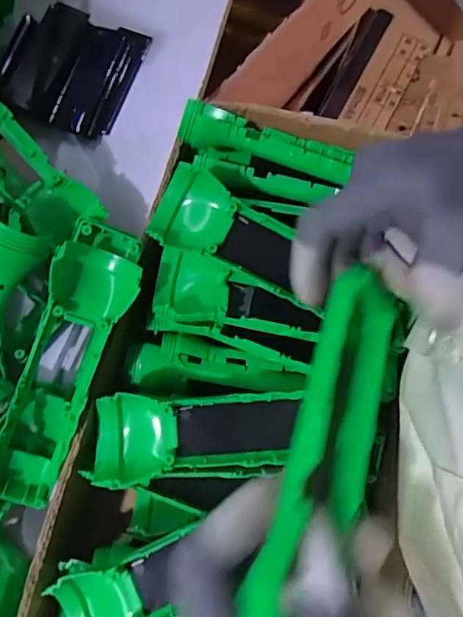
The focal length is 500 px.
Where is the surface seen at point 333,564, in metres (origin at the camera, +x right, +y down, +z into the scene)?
(0.038, 0.096, 0.198)

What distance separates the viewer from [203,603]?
0.186 m

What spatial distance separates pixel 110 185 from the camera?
37.2 cm

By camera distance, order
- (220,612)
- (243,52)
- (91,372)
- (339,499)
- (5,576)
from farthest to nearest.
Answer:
(243,52) → (5,576) → (91,372) → (339,499) → (220,612)

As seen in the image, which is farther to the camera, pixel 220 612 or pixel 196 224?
pixel 196 224

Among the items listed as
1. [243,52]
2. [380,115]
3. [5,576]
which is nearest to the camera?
[5,576]

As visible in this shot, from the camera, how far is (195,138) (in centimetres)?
32.5

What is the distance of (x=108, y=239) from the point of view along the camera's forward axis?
0.321 metres

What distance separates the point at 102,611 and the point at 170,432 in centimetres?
11.3

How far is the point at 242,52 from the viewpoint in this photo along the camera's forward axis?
0.547 m

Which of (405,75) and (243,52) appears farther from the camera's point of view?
(405,75)

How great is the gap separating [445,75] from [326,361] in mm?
593

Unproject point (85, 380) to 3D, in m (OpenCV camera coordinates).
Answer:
(-0.090, 0.044, 0.304)

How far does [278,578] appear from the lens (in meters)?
0.180

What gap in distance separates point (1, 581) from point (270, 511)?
0.774 ft

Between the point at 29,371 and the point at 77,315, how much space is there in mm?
44

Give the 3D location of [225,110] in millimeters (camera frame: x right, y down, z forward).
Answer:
(-4, -143, 352)

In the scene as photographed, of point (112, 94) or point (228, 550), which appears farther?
point (112, 94)

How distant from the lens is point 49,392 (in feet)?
1.095

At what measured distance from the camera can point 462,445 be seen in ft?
0.740

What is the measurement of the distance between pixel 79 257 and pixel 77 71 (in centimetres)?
16.6

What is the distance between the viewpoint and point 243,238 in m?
0.320

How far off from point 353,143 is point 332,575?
282 mm
